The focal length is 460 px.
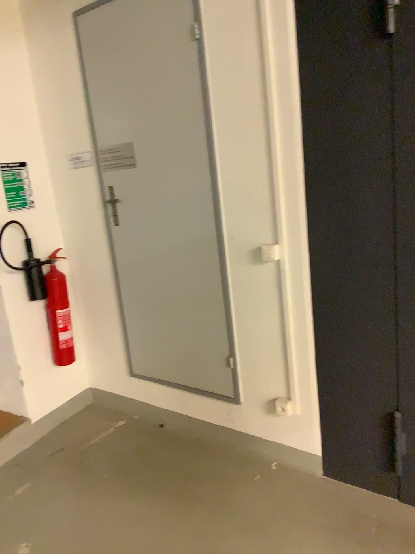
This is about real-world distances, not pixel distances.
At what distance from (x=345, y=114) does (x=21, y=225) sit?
6.47 ft

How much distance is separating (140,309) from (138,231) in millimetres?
474

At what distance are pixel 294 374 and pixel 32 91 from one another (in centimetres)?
227

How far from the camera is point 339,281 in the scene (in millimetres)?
1989

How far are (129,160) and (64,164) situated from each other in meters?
0.60

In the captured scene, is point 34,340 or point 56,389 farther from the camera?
point 56,389

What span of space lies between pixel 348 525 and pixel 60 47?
9.42ft

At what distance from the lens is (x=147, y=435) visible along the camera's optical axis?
2.79 metres

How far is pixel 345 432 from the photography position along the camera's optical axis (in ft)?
7.04

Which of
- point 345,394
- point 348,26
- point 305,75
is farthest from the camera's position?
point 345,394

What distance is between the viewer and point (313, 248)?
6.65 ft

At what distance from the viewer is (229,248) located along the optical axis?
2.28m

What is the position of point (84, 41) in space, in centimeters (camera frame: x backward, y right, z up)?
(-250, -67, 125)

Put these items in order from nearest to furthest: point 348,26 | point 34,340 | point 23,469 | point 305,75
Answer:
point 348,26 < point 305,75 < point 23,469 < point 34,340

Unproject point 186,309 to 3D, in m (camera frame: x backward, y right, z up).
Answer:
(-2.53, -0.11, -0.21)

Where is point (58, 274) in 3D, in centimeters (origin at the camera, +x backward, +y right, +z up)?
(-285, -92, -2)

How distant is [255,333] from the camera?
7.59ft

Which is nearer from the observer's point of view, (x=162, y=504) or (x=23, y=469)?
(x=162, y=504)

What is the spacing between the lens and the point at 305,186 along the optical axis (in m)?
1.98

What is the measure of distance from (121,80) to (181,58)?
1.35ft

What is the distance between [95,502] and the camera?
2.27 m

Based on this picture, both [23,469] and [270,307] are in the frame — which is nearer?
[270,307]

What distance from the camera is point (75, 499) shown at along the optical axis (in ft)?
7.52
